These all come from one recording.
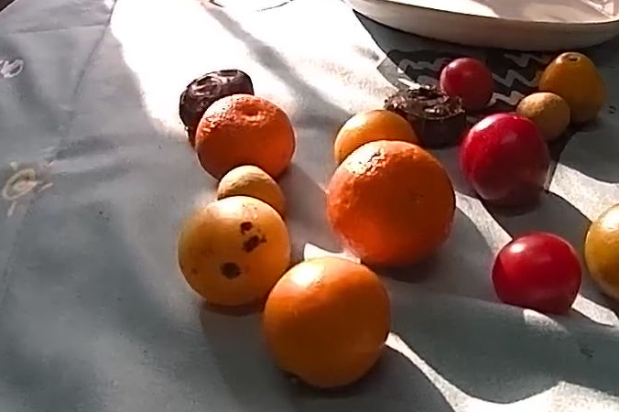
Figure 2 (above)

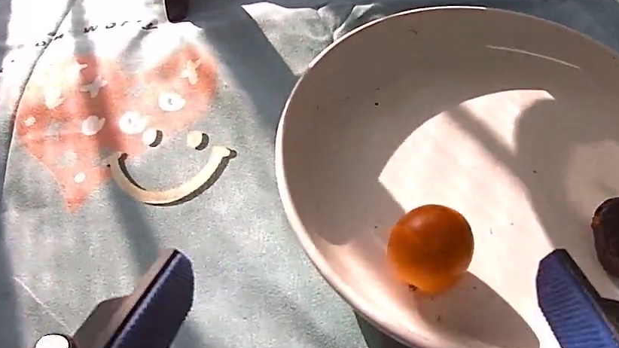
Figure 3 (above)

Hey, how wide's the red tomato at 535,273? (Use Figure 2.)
3.1 centimeters, roughly.
